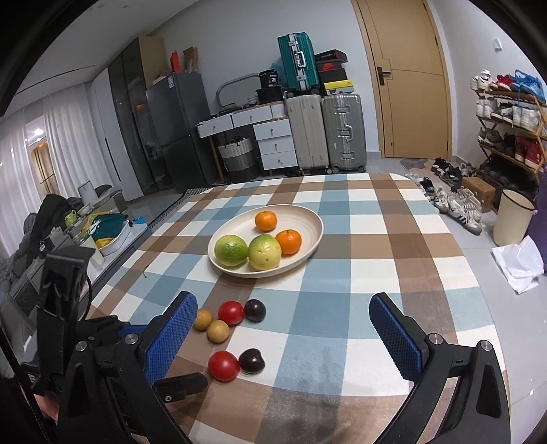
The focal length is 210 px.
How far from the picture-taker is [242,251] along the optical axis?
1.017 feet

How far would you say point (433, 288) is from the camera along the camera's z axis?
21.5 centimetres

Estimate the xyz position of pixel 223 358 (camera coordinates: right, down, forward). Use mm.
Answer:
(-59, 119, 174)

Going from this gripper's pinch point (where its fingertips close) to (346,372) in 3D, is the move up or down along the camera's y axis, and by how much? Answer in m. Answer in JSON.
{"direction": "down", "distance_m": 0.094}

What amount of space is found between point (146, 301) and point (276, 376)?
0.847 feet

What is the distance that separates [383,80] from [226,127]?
1.683 m

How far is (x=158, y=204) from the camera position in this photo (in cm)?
228.5

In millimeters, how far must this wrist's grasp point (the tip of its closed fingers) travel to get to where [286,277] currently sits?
164

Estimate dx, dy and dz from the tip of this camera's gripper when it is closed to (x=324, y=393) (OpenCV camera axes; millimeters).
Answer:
(37, 109, 22)

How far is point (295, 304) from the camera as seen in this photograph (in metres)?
0.250

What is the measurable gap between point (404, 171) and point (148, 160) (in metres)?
3.053

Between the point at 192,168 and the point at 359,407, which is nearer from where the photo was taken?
the point at 359,407

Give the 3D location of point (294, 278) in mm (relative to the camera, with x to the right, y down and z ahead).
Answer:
(15, 58, 287)

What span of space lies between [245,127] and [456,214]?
2102mm

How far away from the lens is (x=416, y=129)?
1.743 m

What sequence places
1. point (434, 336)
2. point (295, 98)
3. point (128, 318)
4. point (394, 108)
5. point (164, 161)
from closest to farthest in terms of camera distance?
point (434, 336) → point (128, 318) → point (295, 98) → point (394, 108) → point (164, 161)

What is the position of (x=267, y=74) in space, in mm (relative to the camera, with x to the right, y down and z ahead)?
(-147, -1446, 1462)

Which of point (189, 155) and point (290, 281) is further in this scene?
point (189, 155)

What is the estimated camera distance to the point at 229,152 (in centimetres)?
191.8

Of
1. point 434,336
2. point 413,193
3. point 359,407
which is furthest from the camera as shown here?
point 413,193

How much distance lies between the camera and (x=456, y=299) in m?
0.190

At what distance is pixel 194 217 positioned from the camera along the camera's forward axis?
53.5 centimetres

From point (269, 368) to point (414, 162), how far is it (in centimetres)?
236.4

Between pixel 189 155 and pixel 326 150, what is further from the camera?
pixel 189 155

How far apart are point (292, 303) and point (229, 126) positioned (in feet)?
6.467

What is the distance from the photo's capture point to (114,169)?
2.398 metres

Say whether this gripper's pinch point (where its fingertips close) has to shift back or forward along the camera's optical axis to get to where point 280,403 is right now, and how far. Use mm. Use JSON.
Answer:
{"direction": "forward", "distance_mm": 21}
